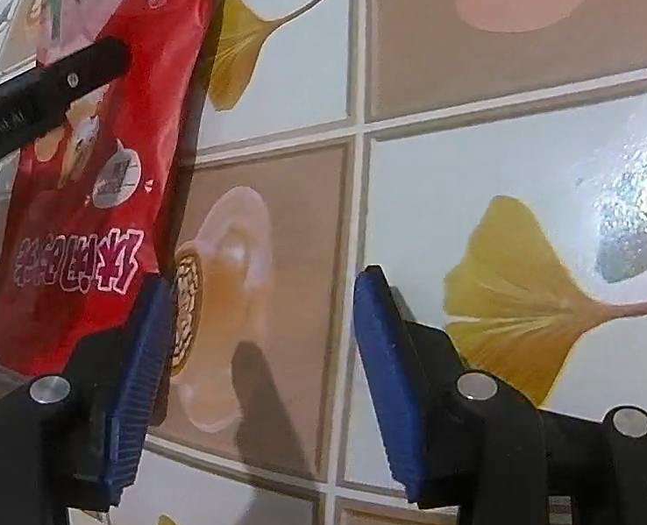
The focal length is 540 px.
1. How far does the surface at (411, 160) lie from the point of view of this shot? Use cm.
13.7
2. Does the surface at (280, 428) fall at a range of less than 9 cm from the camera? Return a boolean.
false
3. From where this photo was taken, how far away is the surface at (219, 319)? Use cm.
16.3
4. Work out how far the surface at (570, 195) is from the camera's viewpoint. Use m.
0.113
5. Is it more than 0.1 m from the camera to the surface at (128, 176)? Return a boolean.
true
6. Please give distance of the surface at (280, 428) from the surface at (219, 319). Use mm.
40
